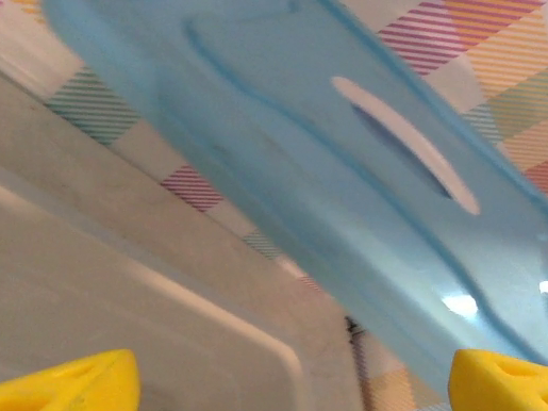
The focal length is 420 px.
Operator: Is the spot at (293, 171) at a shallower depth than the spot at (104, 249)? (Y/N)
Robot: Y.
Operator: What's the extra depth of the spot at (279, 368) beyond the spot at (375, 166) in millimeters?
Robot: Something like 160 mm.
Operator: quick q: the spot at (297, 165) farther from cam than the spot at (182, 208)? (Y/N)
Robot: N.
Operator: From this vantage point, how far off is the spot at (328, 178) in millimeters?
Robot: About 174 mm.
